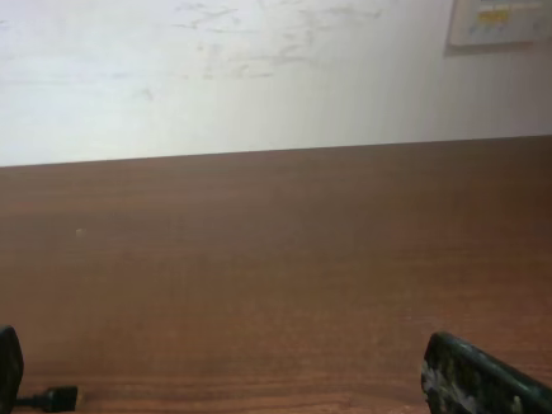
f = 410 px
<question>what depth is the point at (45,329) at
[inches] Number only.</question>
<answer>12.5</answer>
<question>Is the point at (296,17) further away from the camera than the point at (489,384)?</question>
<answer>yes</answer>
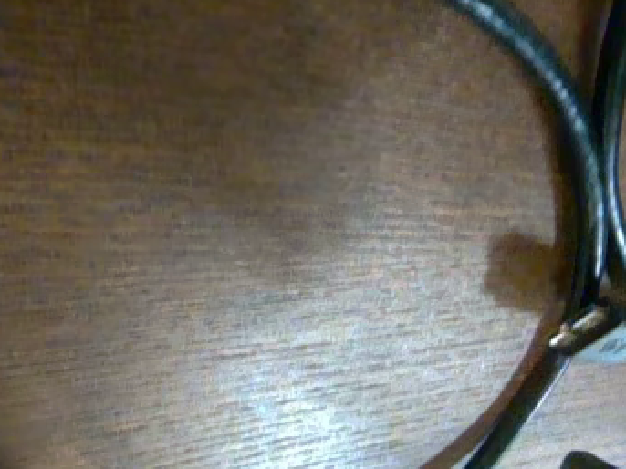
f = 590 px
<question>what depth is the point at (413,325) at
[inches] Number only.</question>
<answer>4.9</answer>
<question>Is the point at (358,119) further away from the camera than the point at (621,334)?</question>
<answer>no</answer>
